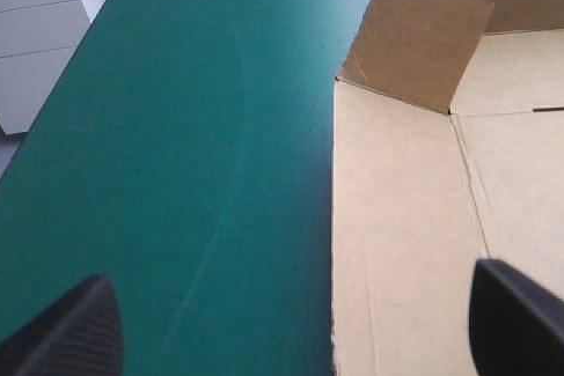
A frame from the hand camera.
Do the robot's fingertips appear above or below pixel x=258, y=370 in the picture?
above
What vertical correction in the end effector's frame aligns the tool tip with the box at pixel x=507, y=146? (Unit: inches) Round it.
3 in down
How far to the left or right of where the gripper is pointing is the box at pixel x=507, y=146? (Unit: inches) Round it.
6 in right
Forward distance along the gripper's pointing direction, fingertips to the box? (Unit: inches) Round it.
11 in
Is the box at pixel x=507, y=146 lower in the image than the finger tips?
no
